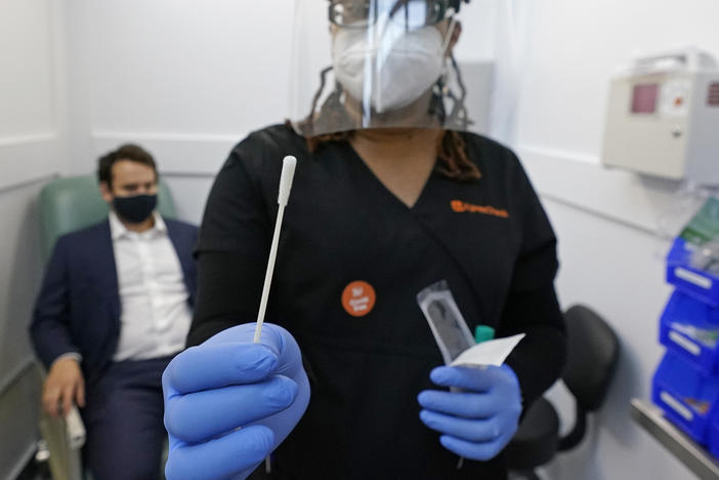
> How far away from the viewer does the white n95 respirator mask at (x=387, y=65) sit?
Seen from the camera, the white n95 respirator mask at (x=387, y=65) lies at a depth of 97.9 cm.
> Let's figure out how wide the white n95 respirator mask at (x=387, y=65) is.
The white n95 respirator mask at (x=387, y=65) has a width of 13.8 cm.
